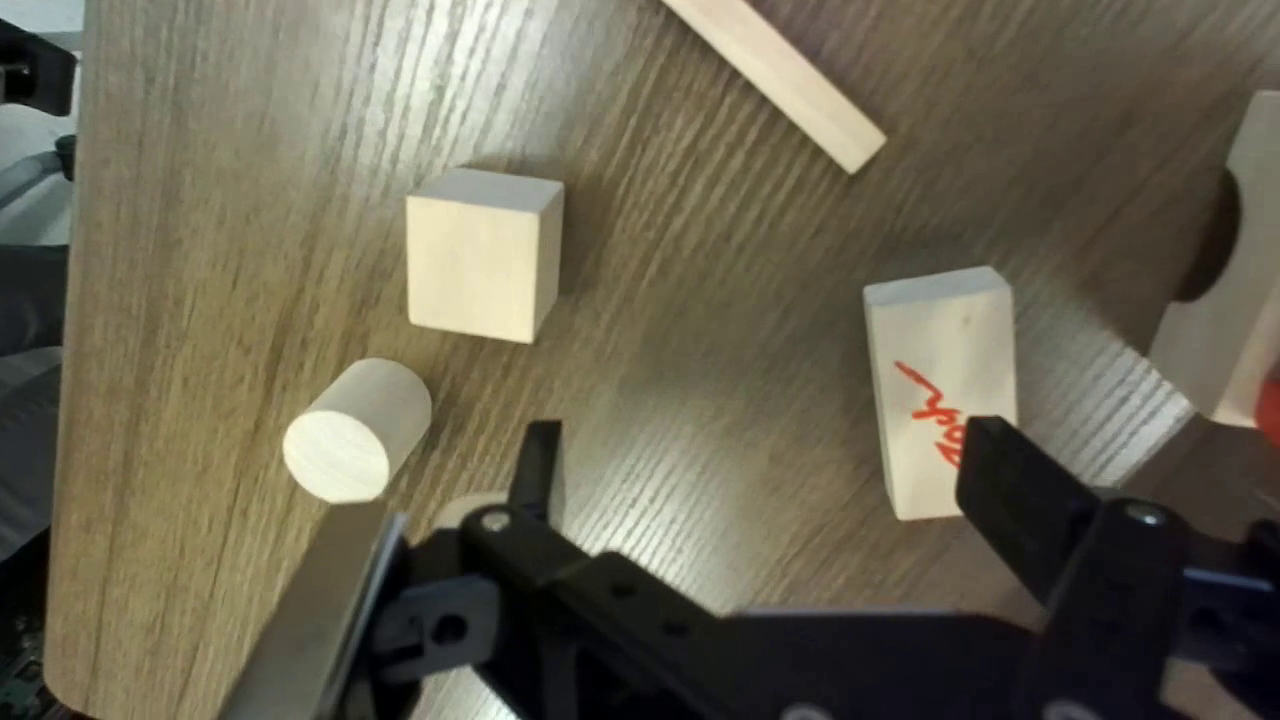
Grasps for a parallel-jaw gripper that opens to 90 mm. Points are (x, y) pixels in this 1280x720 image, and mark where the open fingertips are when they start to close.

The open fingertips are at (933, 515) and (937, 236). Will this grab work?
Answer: Yes

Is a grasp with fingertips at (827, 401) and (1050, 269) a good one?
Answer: Yes

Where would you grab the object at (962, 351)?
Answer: [[830, 403], [1050, 372]]

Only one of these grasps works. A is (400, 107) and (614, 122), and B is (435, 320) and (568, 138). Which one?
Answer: B

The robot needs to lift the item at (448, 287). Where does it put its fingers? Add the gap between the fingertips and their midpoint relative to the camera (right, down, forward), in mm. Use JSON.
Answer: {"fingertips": [[400, 223], [608, 259]], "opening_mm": 52, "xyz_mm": [-33, -29, 179]}

